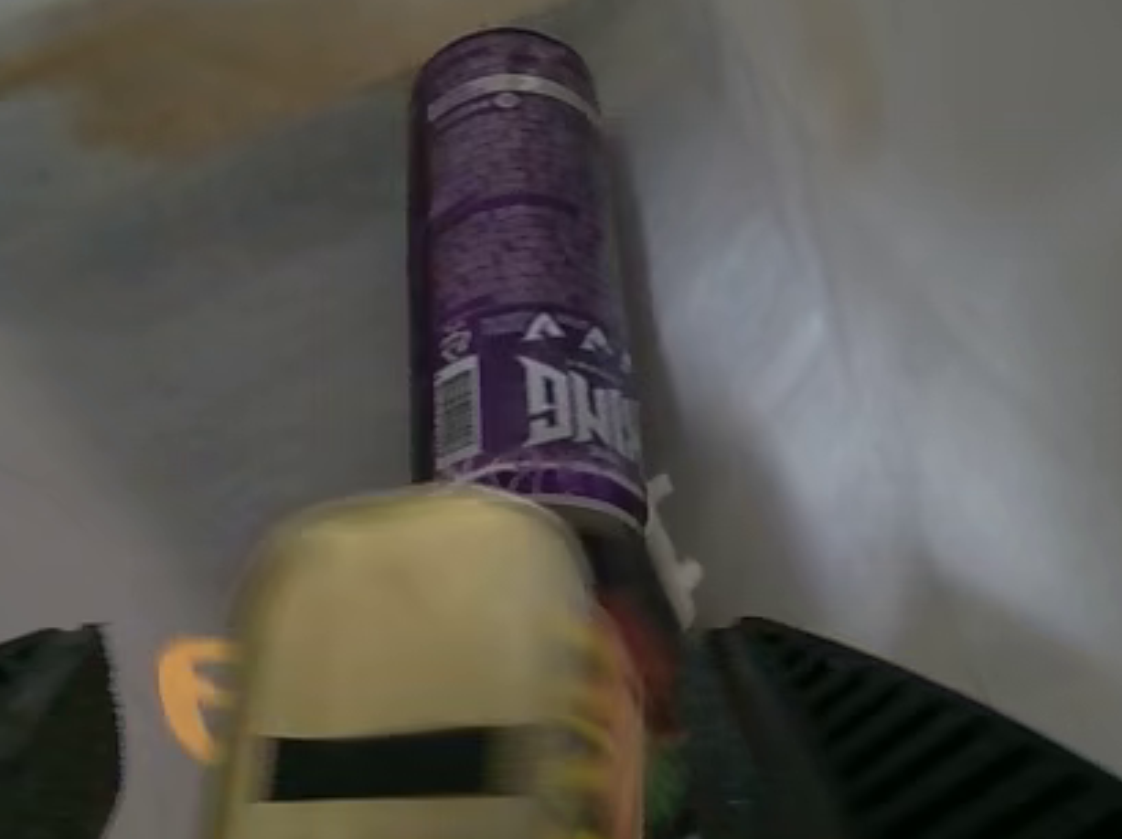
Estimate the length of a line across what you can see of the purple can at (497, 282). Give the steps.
Physical size ≈ 5.0 cm
Edges: (412, 285), (615, 279)
Size in pixels = √((615 - 412)² + (285 - 279)²) = 203 px
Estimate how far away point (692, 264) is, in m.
0.31
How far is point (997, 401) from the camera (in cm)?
27.0
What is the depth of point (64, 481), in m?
0.32
